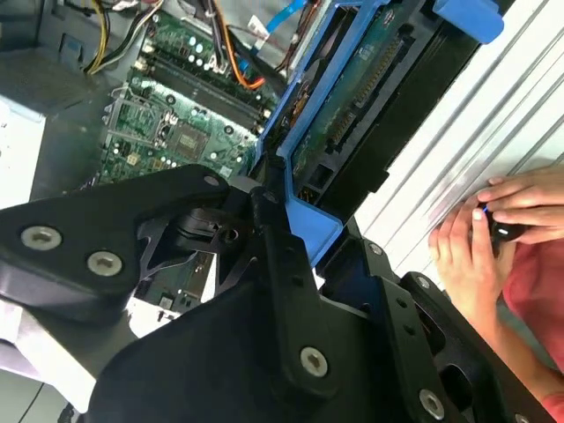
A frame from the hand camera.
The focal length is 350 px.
Quick one: depth of pixel x=503, y=68 in cm?
about 39.9 centimeters
I need the actual distance from pixel x=503, y=68 to pixel x=316, y=241, not the on-screen one. Use cm.
about 40.6 centimeters
distance from camera to pixel x=562, y=169 in cm?
about 43.9 centimeters
please estimate depth for pixel x=316, y=241
Use cm.
about 12.7 centimeters
Let me know the depth of pixel x=45, y=63. Use cm.
about 35.1 centimeters
